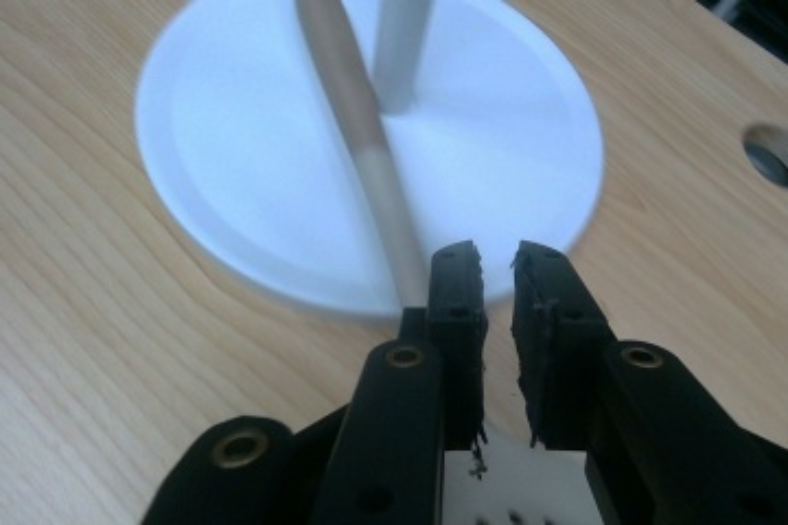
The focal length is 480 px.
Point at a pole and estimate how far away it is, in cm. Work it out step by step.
Pixel: (401, 49)
Opposite edges: (375, 49), (420, 59)
Apparent span = √((420 - 375)² + (59 - 49)²) = 46 px
Physical span ≈ 1.8 cm
Distance from the camera = focal length × physical span / apparent span = 480 × 1.8 / 46 = 18.8 cm
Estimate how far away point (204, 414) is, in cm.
15.7
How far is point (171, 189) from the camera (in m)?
0.177
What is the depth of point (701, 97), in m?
0.282
